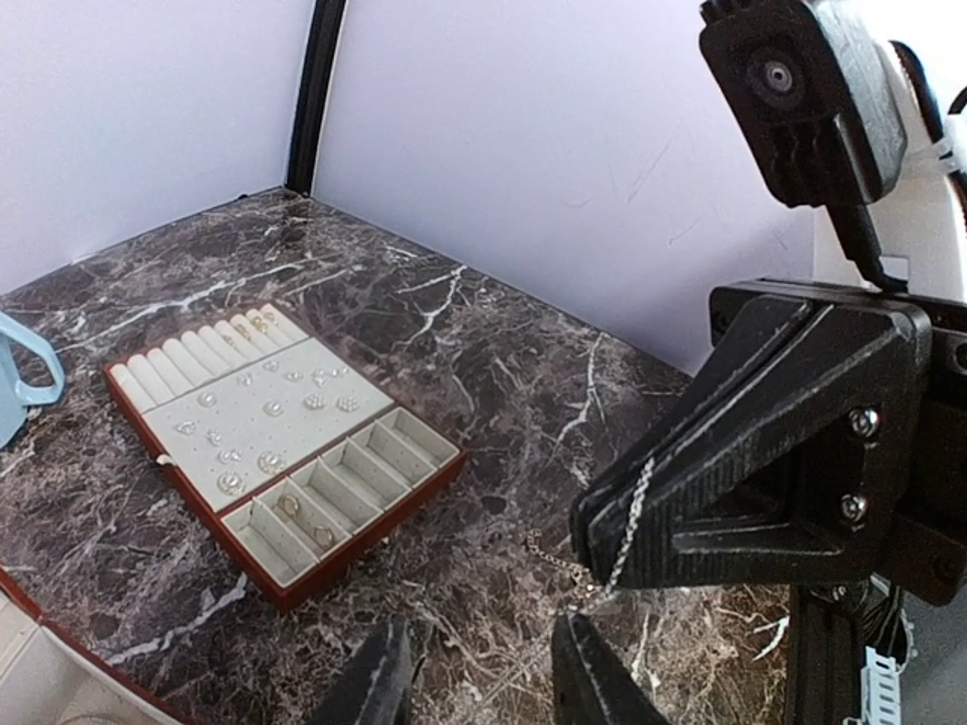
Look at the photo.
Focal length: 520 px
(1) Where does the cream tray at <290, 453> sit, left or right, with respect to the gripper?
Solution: left
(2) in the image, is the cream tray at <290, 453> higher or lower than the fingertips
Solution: higher
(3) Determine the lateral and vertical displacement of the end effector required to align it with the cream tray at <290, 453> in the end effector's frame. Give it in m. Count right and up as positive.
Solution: -0.110, -0.080
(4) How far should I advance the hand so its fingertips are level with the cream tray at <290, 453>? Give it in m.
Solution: 0.183
